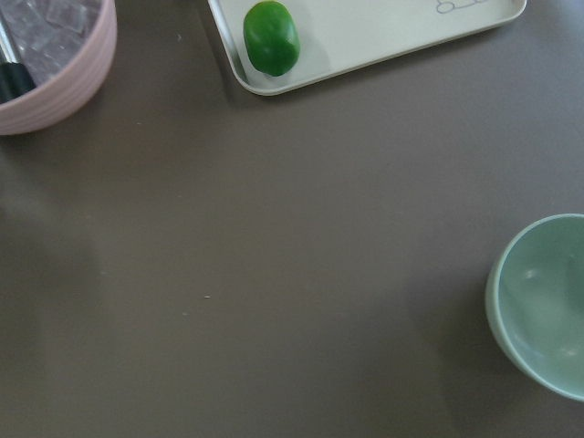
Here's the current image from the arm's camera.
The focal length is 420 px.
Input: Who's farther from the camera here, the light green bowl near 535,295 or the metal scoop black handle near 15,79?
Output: light green bowl
